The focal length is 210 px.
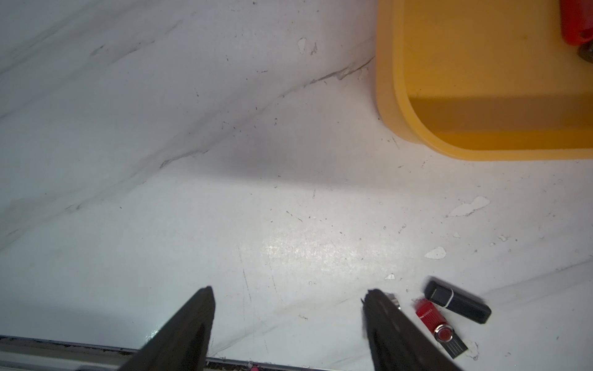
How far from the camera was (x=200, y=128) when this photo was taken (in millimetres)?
188

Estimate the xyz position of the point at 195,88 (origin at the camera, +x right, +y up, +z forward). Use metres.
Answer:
(-0.086, 0.078, 0.183)

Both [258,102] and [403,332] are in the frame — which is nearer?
[403,332]

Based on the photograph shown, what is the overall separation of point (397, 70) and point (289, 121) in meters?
0.09

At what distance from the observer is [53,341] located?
23.0 centimetres

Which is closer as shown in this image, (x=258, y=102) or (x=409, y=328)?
(x=409, y=328)

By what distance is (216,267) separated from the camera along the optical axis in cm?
20.6

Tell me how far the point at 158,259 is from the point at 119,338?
10.2 cm

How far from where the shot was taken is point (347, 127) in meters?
0.18

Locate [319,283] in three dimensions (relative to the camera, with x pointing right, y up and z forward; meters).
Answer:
(0.026, -0.091, 0.201)

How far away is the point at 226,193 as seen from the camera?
0.639 feet

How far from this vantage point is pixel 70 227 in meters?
0.21

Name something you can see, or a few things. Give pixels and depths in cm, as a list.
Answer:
- red swivel drive (439, 328): 18.8 cm
- black capped drive (457, 302): 18.6 cm

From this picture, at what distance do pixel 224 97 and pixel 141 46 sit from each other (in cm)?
8.3

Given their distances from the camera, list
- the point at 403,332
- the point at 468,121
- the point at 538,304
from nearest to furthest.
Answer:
the point at 403,332
the point at 468,121
the point at 538,304

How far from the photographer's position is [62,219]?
209 mm

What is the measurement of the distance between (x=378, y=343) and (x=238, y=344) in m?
0.19

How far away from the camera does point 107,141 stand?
0.639 ft
